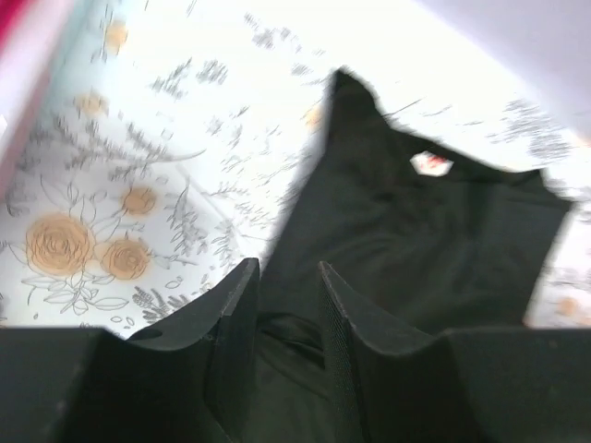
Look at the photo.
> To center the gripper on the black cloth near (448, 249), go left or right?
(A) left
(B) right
(B) right
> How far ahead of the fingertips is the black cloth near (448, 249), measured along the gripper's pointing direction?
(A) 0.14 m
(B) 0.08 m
(B) 0.08 m
